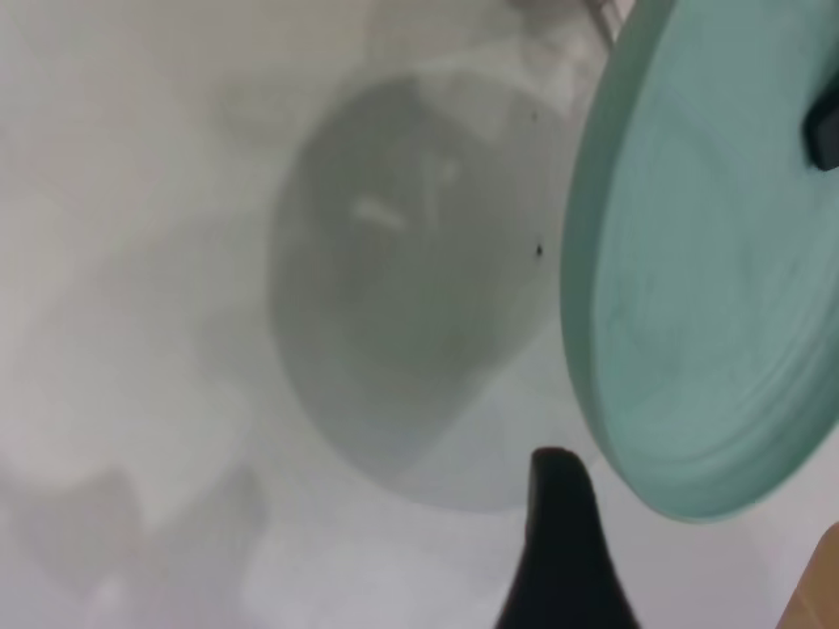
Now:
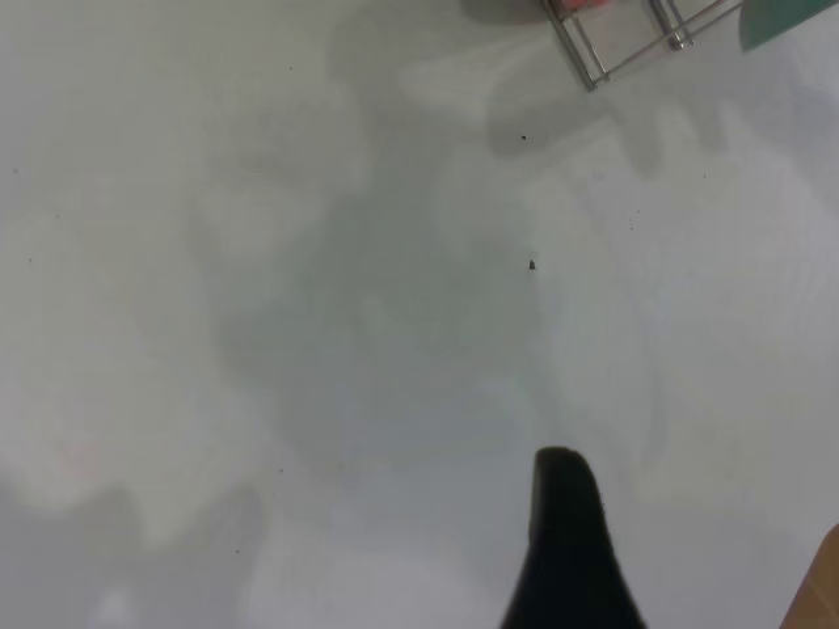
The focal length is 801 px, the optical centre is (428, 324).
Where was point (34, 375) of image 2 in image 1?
[23, 350]
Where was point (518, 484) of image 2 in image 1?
[521, 476]
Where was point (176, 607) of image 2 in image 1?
[169, 598]
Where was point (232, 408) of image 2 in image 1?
[231, 390]
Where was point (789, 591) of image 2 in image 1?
[786, 589]
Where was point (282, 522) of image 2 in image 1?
[281, 511]
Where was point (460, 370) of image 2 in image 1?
[466, 357]
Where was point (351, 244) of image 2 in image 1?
[357, 223]
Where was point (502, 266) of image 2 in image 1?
[510, 251]
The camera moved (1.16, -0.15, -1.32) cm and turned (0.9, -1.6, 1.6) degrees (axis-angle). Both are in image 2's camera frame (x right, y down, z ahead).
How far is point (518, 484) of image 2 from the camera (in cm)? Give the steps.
In image 1: (521, 476)
Lens distortion: small
Corrected for the turn = (521, 476) rotated by (-0.9, 1.6, -1.6) degrees = (548, 487)
Parallax in x = 548 - 518 = 30 px
Pixels from centre = 548 - 428 = 120 px
Depth = (focal length × move right - pixels from centre × move ahead) / parallax = (801 × 1.16 - 120 × (-1.32)) / 30 = (929.16 - (-158.4)) / 30 = 1087.56 / 30 = 36.3 cm
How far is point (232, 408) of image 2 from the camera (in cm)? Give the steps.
In image 1: (231, 390)
Lens distortion: small
Corrected for the turn = (231, 390) rotated by (-0.9, 1.6, -1.6) degrees = (256, 407)
Parallax in x = 256 - 232 = 24 px
Pixels from centre = 256 - 428 = -172 px
Depth = (focal length × move right - pixels from centre × move ahead) / parallax = (801 × 1.16 - (-172) × (-1.32)) / 24 = (929.16 - 227.04) / 24 = 702.12 / 24 = 29.3 cm
